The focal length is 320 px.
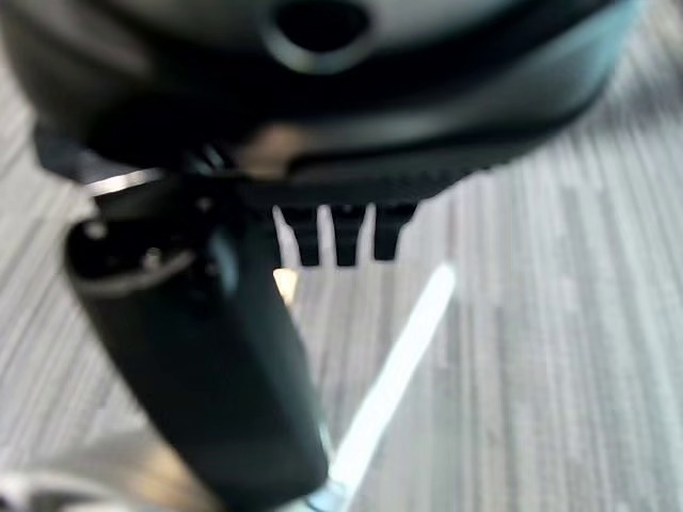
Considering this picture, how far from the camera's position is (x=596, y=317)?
0.580m

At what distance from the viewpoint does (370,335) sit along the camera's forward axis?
591 mm

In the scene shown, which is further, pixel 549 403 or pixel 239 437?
pixel 549 403

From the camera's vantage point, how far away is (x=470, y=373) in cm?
55.0

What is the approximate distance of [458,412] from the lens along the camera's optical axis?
0.526 m

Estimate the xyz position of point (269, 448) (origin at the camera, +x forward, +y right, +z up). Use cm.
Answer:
(9.2, -2.0, -5.2)

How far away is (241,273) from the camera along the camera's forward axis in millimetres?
70

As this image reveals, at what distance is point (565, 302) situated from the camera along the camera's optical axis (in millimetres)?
594

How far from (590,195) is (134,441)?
0.860 m

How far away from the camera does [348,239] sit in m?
0.127

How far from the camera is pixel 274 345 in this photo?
0.269 feet

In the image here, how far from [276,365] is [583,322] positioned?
670mm

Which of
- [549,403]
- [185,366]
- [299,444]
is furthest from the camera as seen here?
[549,403]

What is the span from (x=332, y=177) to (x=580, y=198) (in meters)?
0.816

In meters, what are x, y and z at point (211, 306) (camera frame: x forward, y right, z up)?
(0.066, -0.026, -0.008)

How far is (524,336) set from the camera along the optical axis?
571 millimetres

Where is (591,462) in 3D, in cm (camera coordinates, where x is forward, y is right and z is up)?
(48.8, 38.2, -29.6)

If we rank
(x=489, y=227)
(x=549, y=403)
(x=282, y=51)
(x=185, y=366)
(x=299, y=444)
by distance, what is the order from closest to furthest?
(x=282, y=51), (x=185, y=366), (x=299, y=444), (x=549, y=403), (x=489, y=227)

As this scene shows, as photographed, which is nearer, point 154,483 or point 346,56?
point 346,56

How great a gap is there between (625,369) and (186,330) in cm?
71.4

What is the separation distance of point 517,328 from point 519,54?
62.4cm

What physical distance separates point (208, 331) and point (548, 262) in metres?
0.709
